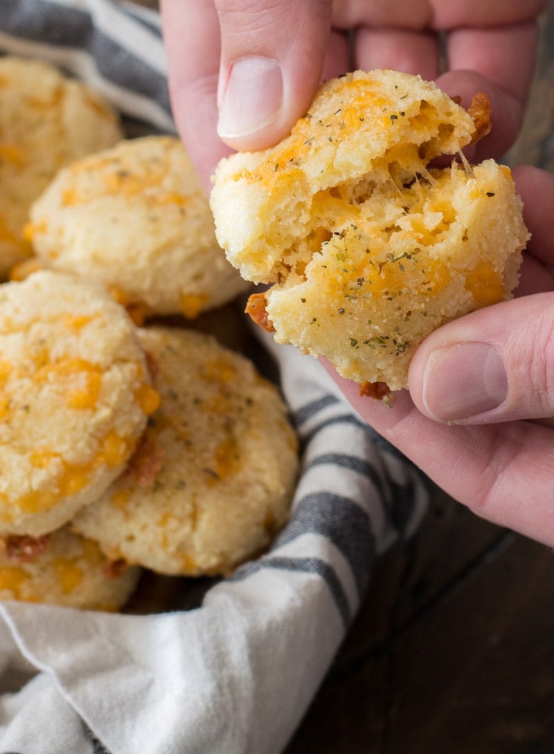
### Would you mind estimating how wide the cheddar biscuit at pixel (x=372, y=223) is? Answer in cm. Answer in JSON.
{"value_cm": 5.6}

### What is the depth value of the cheddar biscuit at pixel (x=372, y=223)? Answer in cm. Answer in JSON.
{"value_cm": 20.7}

